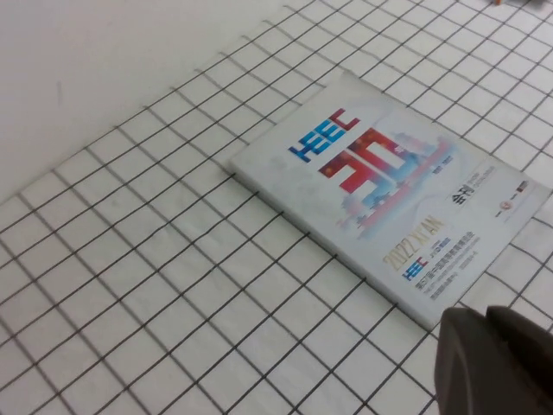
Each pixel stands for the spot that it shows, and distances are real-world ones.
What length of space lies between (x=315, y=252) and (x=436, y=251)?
125mm

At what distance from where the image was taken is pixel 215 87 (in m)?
0.709

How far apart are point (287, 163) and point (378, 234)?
0.453ft

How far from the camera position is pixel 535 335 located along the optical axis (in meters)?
0.096

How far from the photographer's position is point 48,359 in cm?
49.5

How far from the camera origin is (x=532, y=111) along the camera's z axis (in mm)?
675

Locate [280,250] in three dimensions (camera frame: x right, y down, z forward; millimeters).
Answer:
(8, 38, 560)

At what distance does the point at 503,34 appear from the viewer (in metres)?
0.766

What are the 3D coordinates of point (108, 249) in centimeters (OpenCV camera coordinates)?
(-17.7, 3.7, 56.4)

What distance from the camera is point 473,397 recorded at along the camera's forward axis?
78 millimetres

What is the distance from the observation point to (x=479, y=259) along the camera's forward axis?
540 millimetres

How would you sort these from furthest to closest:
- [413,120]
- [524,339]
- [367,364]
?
1. [413,120]
2. [367,364]
3. [524,339]

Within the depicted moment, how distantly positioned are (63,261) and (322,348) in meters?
0.286

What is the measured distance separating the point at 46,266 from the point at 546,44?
0.725 metres

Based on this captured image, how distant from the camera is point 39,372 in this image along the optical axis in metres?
0.488

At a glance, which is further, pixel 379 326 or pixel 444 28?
pixel 444 28

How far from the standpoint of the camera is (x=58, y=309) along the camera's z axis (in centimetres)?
52.5

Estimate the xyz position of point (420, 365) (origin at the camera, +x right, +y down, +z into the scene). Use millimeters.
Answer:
(137, 140, 487)

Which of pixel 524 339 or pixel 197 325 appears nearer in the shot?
pixel 524 339

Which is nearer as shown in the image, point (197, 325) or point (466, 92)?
point (197, 325)

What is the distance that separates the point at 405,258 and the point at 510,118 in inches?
10.58

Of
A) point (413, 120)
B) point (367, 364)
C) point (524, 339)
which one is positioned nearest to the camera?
point (524, 339)

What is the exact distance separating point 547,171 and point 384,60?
0.263 metres
